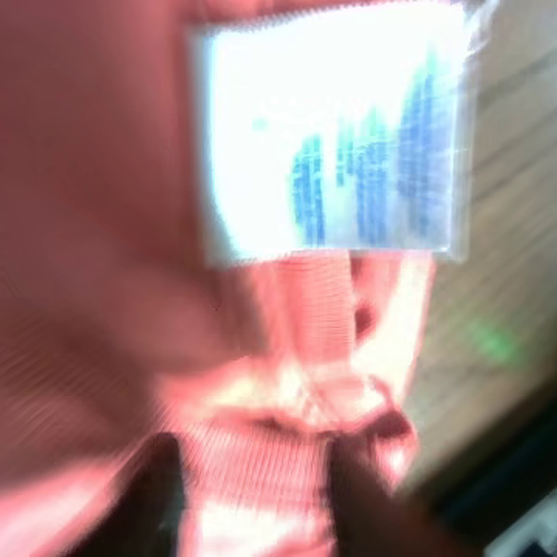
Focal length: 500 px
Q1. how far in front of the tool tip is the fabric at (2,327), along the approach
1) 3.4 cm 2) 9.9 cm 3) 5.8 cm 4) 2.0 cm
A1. 4

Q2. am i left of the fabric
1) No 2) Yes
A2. 1

